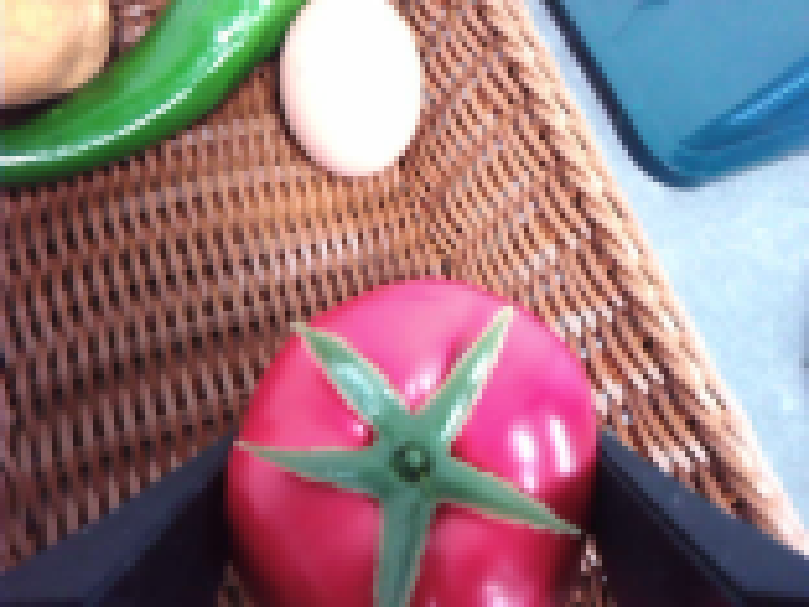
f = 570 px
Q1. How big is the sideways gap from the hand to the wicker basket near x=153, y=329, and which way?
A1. Left 0.078 meters

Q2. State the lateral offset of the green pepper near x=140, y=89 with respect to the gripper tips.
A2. Left 0.080 meters

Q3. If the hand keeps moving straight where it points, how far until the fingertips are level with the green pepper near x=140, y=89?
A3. Approx. 0.073 meters

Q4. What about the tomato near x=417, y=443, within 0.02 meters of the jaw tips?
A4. No

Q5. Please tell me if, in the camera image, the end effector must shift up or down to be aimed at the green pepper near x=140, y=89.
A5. Up

